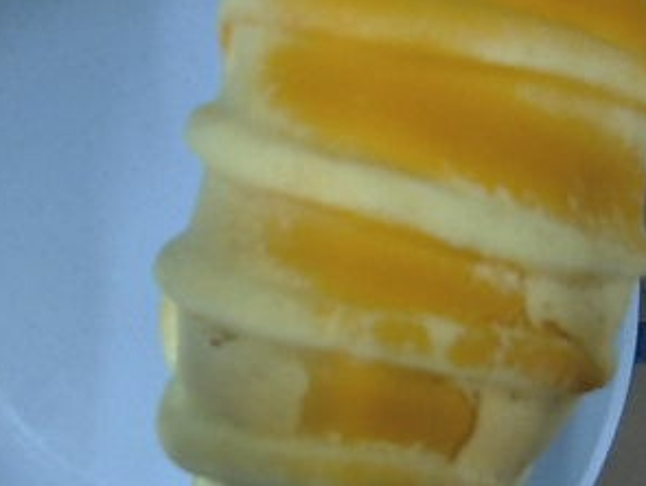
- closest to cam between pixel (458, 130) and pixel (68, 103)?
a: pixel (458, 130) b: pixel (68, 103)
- a
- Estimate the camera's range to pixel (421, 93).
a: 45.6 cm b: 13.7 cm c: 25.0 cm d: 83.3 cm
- b
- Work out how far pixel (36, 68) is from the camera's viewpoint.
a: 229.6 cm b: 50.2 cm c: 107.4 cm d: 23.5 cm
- d
